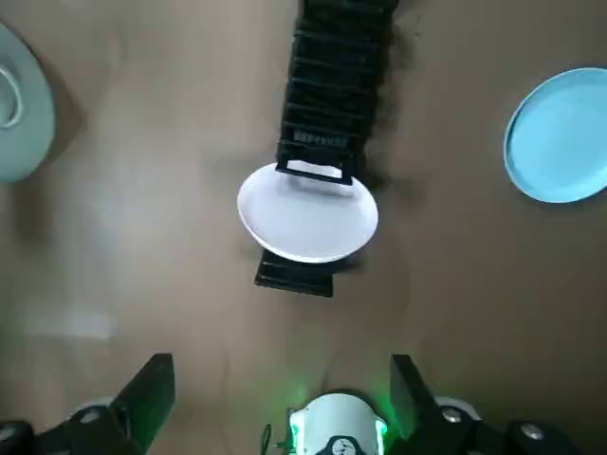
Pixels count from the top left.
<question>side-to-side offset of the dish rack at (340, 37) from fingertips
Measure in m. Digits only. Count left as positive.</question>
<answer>-0.053</answer>
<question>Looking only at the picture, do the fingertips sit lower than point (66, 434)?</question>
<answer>no</answer>
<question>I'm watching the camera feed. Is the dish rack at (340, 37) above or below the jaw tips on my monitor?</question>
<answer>above</answer>
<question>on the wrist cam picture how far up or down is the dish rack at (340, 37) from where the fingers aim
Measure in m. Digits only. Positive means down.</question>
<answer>-0.263</answer>
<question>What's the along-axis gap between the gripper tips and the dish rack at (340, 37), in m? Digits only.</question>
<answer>0.347</answer>
